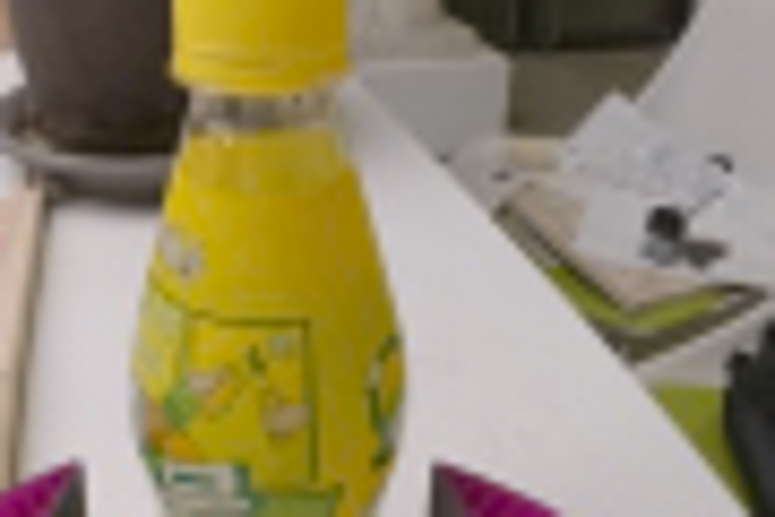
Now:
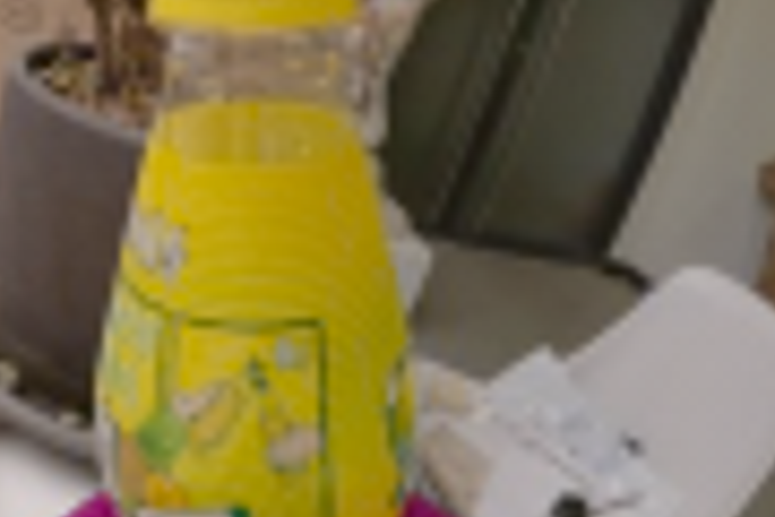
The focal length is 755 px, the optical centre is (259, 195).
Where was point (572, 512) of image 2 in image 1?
[668, 224]
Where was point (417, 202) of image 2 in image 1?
[488, 21]
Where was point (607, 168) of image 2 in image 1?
out of view
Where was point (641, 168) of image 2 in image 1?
out of view
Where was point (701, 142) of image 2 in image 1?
out of view
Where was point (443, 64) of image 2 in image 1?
out of view
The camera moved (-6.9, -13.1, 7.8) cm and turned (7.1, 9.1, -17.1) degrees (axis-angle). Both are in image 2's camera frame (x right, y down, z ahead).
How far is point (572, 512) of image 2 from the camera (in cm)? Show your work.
In image 1: (668, 224)
Lens distortion: too large to triangulate
Estimated depth ≈ 87.0 cm
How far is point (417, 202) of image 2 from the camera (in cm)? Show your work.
In image 1: (488, 21)
Lens distortion: too large to triangulate
Estimated depth ≈ 328.9 cm
